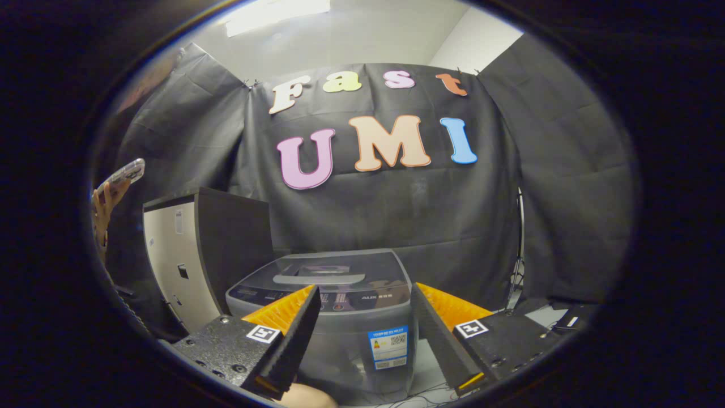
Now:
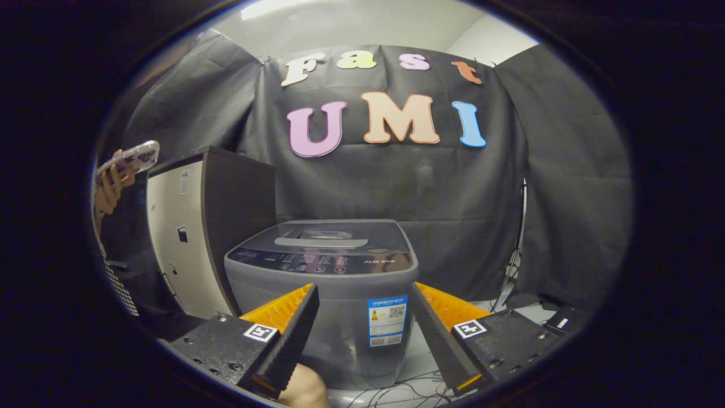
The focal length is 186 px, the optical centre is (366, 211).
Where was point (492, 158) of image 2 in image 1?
[484, 174]
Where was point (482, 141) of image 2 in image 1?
[473, 157]
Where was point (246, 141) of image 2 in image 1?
[239, 173]
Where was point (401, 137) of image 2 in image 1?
[392, 162]
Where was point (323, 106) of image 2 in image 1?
[312, 135]
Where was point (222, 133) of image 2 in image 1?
[214, 165]
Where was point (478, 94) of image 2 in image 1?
[464, 107]
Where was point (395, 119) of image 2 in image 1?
[384, 144]
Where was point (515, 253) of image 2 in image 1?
[517, 262]
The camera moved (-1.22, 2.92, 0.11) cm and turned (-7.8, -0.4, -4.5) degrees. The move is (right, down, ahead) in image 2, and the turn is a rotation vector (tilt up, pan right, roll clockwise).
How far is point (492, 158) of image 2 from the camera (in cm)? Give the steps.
Same point in image 1: (484, 174)
Lens distortion: too large to triangulate
Depth by eye ≈ 71.6 cm
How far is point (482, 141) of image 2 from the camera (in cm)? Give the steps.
Same point in image 1: (473, 157)
Lens distortion: too large to triangulate
Depth by eye ≈ 71.1 cm
